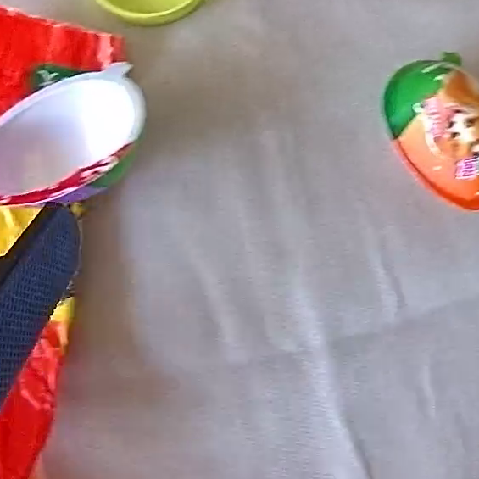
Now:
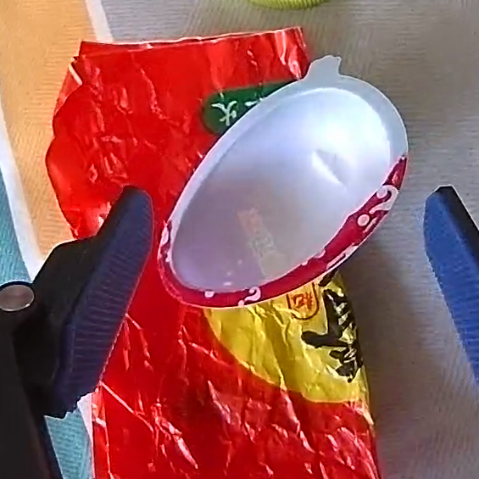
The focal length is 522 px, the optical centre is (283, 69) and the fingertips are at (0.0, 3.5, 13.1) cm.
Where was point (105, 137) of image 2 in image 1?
out of view
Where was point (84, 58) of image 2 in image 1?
out of view
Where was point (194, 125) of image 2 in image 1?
[20, 80]
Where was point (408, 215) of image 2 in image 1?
[151, 205]
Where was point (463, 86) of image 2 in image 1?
[227, 123]
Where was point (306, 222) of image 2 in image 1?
[56, 167]
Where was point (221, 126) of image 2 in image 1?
[37, 88]
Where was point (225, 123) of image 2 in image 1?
[41, 86]
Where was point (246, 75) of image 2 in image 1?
[69, 58]
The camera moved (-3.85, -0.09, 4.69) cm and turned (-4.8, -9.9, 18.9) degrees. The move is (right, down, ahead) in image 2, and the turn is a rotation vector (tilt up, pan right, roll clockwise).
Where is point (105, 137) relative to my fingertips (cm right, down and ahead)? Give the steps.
Match in image 1: out of view, so can't triangulate
Depth by eye ≈ 14.0 cm
Right of the camera ≈ -5.0 cm
Down from the camera ≈ 1.9 cm
Offset = (right, down, depth) - fingertips = (-5.0, 1.9, 14.0) - (0.0, 3.5, 13.1) = (-5.0, -1.6, 0.9) cm
Between the fingers? maybe
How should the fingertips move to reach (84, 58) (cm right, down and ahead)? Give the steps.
Match in image 1: out of view, so can't triangulate
Depth by eye ≈ 14.3 cm
Right of the camera ≈ -5.7 cm
Down from the camera ≈ -0.3 cm
Offset = (right, down, depth) - fingertips = (-5.7, -0.3, 14.3) - (0.0, 3.5, 13.1) = (-5.7, -3.8, 1.2) cm
Between the fingers? no
